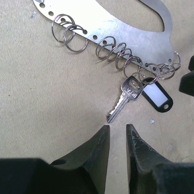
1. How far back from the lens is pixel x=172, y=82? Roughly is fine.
About 0.20 m.
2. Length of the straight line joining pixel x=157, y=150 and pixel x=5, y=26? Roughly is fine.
Roughly 0.19 m.
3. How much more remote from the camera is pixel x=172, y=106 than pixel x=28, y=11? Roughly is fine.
Roughly 0.05 m farther from the camera.
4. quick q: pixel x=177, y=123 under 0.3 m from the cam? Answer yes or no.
yes
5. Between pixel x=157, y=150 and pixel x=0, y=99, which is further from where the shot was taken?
Pixel x=157, y=150 is the more distant one.
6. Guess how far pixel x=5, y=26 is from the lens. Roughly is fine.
Pixel x=5, y=26 sits about 0.15 m away.
